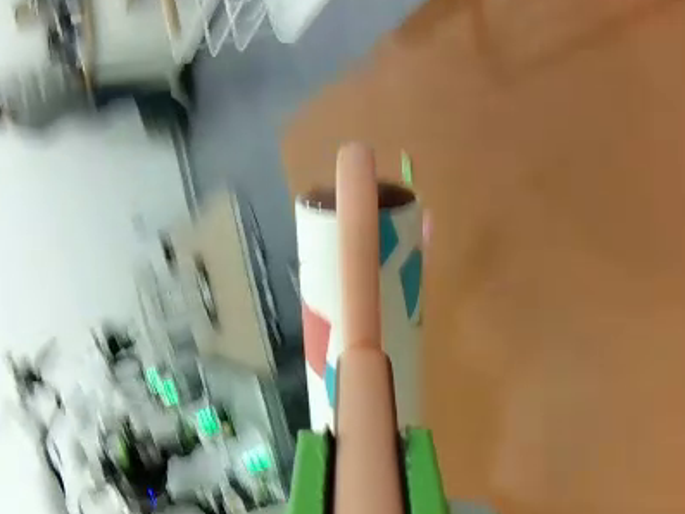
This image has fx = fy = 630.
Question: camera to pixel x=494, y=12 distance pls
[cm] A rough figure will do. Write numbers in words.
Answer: Fifty-one centimetres.

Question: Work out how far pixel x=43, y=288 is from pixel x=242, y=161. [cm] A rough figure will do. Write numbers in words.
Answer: Two hundred seventeen centimetres.

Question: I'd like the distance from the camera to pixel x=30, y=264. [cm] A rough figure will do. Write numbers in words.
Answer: Five hundred two centimetres.

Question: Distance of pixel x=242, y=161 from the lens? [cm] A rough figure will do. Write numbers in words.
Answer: Four hundred fifty-five centimetres.

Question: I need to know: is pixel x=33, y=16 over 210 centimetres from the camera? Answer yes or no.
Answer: Yes.

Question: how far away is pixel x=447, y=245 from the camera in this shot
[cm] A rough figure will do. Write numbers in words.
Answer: Sixty-four centimetres.

